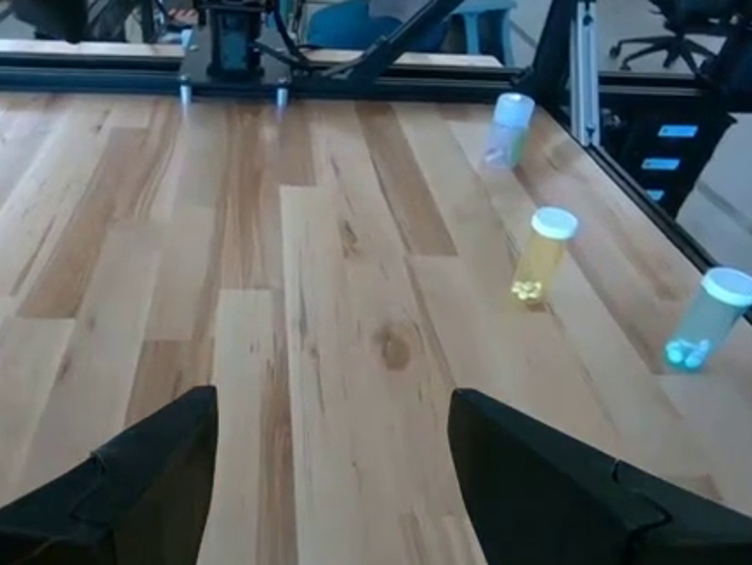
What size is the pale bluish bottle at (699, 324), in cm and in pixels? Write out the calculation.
Physical span: about 6.5 cm
Edge pixels: (669, 362), (742, 273)
Span in pixels = sqrt((742 - 669)^2 + (362 - 273)^2) = 115 px
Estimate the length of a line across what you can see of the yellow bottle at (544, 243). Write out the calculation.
Physical span: about 6.6 cm
Edge pixels: (519, 298), (561, 208)
Span in pixels = sqrt((561 - 519)^2 + (298 - 208)^2) = 99 px
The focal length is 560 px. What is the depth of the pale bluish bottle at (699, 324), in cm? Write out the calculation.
Distance = focal length * physical span / span in pixels = 560 * 6.5 / 115 = 31.7 cm
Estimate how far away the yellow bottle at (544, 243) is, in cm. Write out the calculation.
Distance = focal length * physical span / span in pixels = 560 * 6.6 / 99 = 37.3 cm
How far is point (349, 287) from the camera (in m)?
0.39
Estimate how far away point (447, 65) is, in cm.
70.1
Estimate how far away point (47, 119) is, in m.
0.57
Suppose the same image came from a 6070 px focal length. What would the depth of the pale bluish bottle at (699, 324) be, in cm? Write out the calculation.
Distance = focal length * physical span / span in pixels = 6070 * 6.5 / 115 = 343.1 cm
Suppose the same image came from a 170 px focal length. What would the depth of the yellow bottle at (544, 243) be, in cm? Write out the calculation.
Distance = focal length * physical span / span in pixels = 170 * 6.6 / 99 = 11.3 cm
